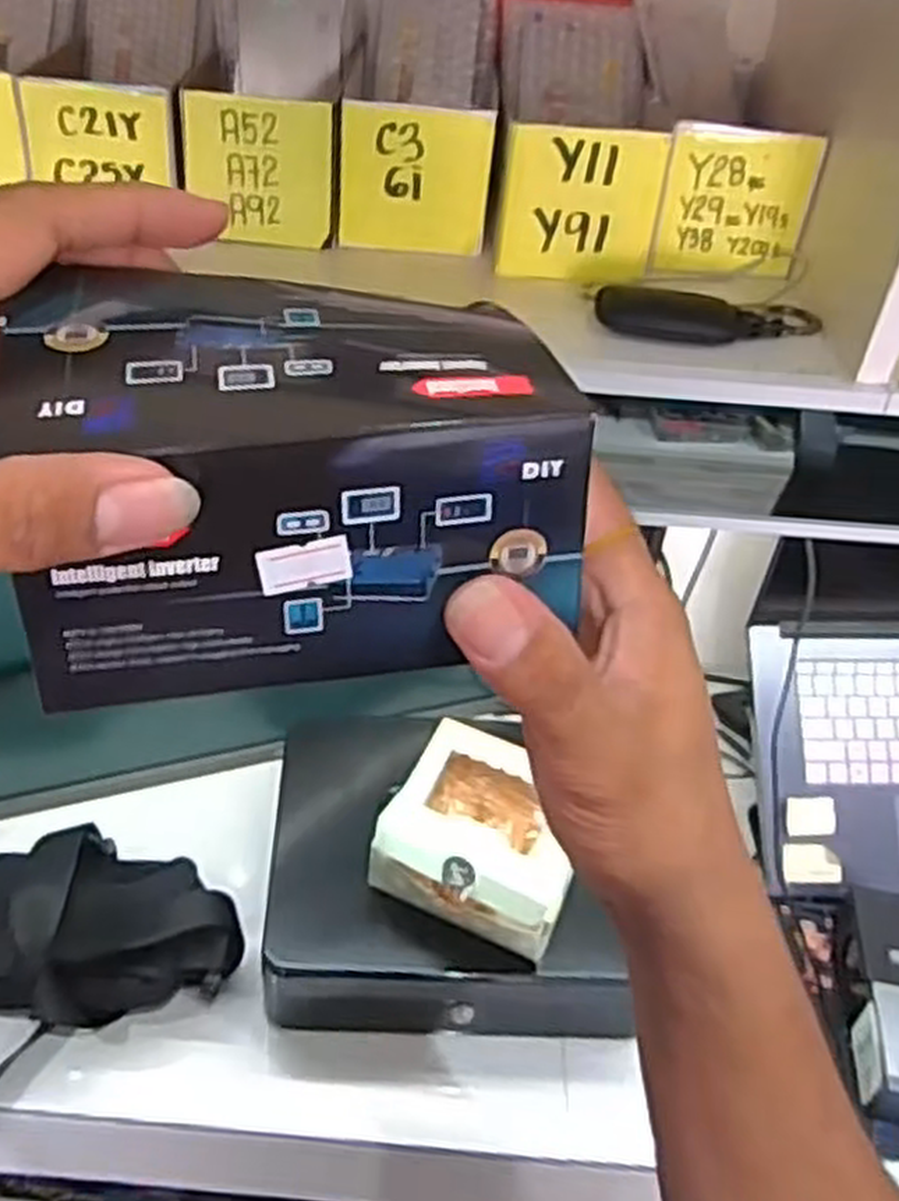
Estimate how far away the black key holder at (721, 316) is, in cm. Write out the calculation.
Edges: (592, 308), (821, 330)
Real size ≈ 13.3 cm
Size in the image = √((821 - 592)² + (330 - 308)²) = 230 px
Focal length ≈ 980 px
Depth = focal length × real size / size in the image = 980 × 13.3 / 230 = 56.7 cm
